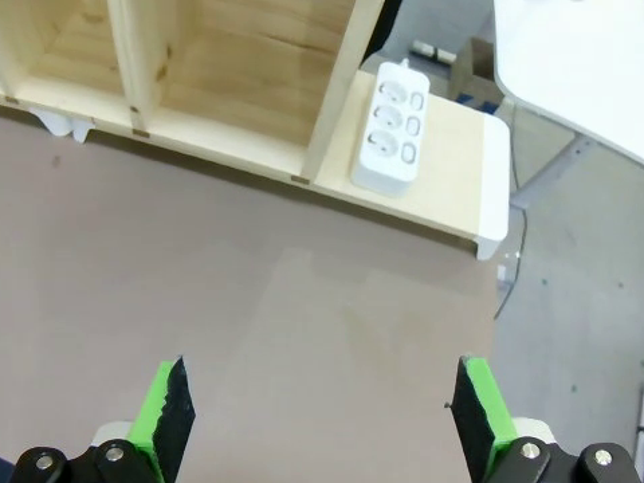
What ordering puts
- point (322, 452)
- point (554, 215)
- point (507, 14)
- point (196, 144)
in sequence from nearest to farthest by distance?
point (322, 452)
point (196, 144)
point (507, 14)
point (554, 215)

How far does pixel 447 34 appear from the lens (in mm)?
2109

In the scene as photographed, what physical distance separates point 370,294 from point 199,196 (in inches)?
9.28

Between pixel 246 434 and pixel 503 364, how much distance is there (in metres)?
1.275

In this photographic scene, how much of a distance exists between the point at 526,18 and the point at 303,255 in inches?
29.02

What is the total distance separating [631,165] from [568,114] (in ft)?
5.585

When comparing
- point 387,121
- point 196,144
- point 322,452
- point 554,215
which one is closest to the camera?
point 322,452

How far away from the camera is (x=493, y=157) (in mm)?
623

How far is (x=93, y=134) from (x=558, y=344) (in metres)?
1.632

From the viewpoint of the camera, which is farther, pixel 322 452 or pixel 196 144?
pixel 196 144

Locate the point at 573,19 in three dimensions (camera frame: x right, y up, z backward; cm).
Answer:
(58.5, 51.2, -93.7)

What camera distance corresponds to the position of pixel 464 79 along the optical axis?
1750mm

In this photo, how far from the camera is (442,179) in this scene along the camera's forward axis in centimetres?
59.1

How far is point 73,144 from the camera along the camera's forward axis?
56.1cm

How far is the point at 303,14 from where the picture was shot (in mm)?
539

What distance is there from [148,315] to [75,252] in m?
0.117

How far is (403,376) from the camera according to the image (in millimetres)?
536

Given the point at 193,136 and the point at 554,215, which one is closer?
the point at 193,136

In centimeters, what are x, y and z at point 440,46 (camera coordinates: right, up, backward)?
(54.7, 89.3, -206.0)

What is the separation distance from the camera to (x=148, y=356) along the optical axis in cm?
48.8

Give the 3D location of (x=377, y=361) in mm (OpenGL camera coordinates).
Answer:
(63, -136, -537)

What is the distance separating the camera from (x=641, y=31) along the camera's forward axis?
102.1 centimetres

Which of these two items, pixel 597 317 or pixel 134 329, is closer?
pixel 134 329
